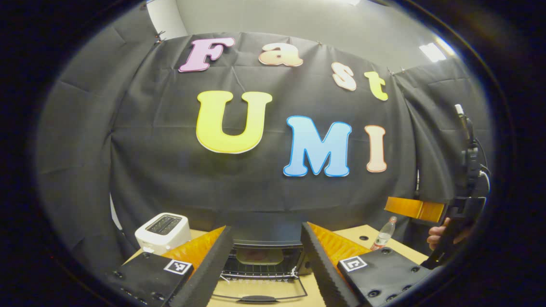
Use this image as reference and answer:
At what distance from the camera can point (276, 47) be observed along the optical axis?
0.700 meters

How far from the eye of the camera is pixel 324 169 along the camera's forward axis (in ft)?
2.341

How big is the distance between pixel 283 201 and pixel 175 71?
962 mm

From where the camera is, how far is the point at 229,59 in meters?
0.654

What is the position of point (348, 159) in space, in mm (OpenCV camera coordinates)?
(394, 34, 732)

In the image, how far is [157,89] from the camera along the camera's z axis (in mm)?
579

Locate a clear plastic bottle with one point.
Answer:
(382, 234)

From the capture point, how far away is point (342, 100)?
0.734m

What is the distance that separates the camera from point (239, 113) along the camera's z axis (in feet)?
2.168

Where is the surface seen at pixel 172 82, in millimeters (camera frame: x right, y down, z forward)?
(-518, -436, 599)

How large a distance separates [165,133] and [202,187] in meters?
0.344

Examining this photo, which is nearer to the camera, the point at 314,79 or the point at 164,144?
the point at 164,144

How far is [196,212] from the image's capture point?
0.616 meters

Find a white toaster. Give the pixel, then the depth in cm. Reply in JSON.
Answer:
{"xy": [163, 231], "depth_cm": 32.6}

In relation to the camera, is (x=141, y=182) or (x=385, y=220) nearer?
(x=141, y=182)

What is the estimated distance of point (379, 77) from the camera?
2.596 feet

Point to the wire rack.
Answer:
[262,267]

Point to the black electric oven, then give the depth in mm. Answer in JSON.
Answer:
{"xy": [262, 232], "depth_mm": 401}

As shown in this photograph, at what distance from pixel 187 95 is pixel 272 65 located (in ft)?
1.522

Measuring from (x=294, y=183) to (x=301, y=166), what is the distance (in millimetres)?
94
